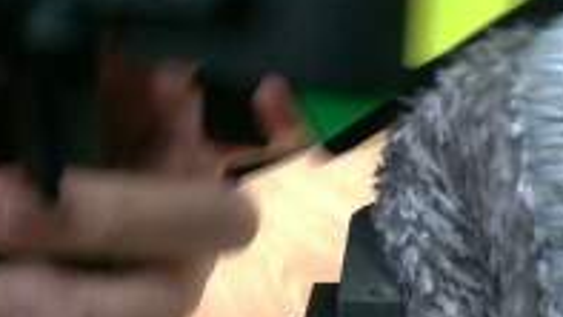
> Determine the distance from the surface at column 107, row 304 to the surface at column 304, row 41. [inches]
4 inches
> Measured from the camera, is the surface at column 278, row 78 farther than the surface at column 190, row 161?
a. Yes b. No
b
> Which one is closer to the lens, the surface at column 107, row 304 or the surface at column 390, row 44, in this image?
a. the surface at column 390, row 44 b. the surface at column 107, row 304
a
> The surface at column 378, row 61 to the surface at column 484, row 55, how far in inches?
1 inch
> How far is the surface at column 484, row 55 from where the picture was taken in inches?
3 inches
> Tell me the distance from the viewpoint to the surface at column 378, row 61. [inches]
3 inches
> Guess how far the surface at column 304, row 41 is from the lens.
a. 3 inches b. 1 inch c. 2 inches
a
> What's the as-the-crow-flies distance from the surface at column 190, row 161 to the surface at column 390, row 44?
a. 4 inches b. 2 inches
a
